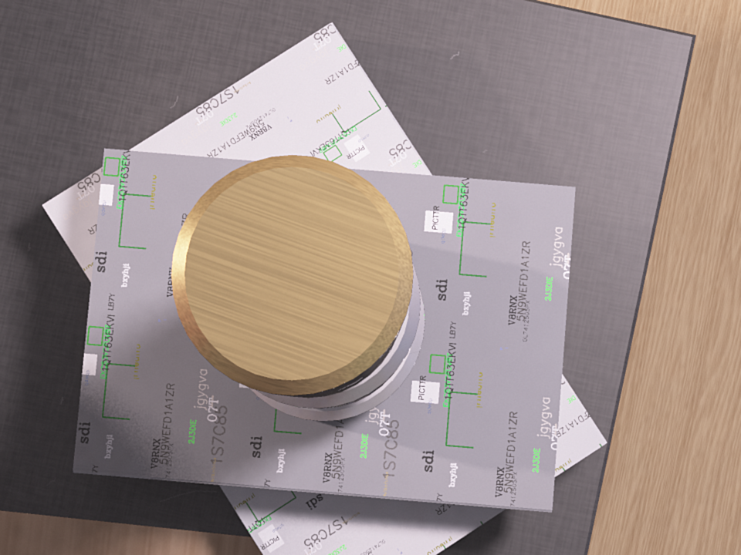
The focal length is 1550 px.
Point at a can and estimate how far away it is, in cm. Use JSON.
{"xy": [292, 276], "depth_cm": 42.0}
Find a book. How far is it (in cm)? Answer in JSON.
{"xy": [397, 449], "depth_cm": 68.2}
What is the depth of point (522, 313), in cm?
68.7
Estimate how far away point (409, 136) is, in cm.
75.3
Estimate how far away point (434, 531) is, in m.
0.706
